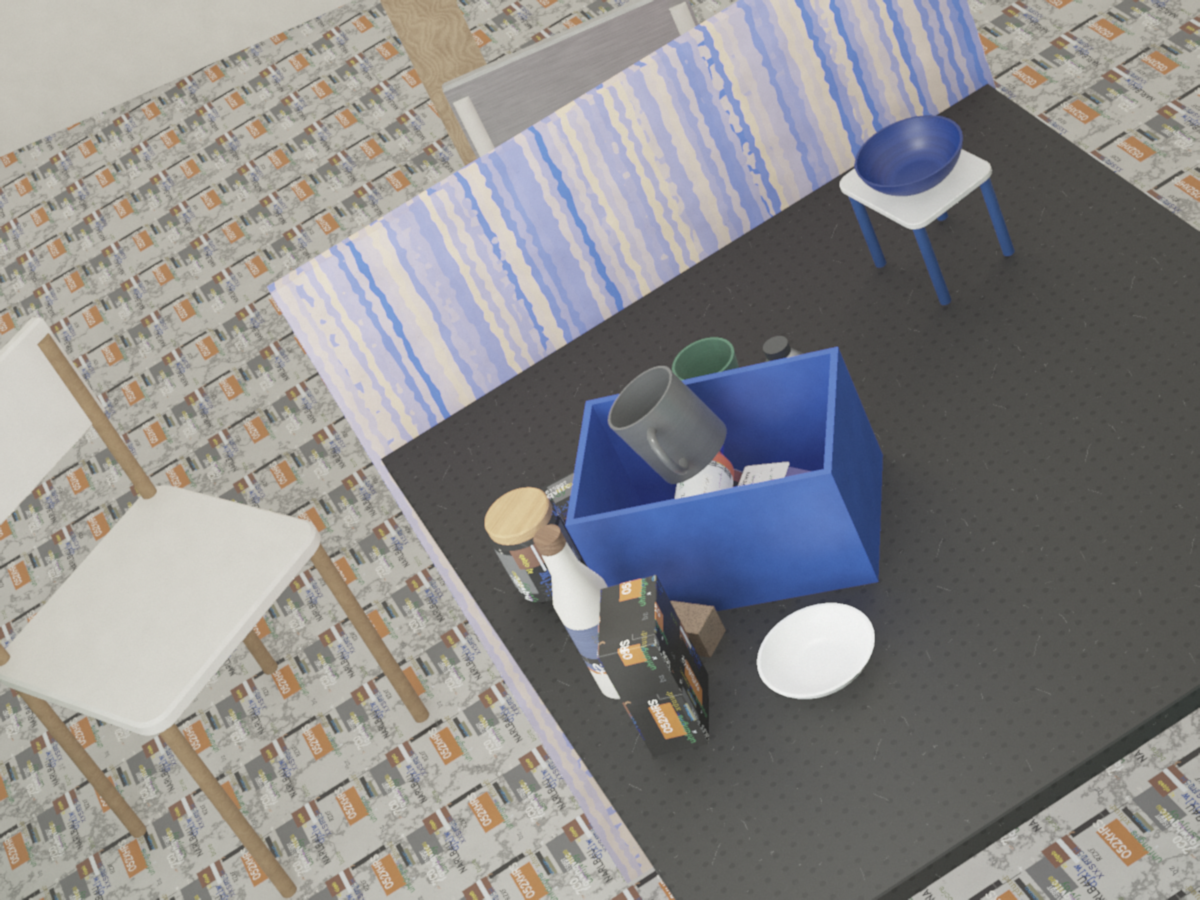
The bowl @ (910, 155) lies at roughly 9.6 ft from the camera.
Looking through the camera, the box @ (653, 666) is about 8.1 ft away.
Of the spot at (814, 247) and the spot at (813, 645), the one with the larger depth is the spot at (814, 247).
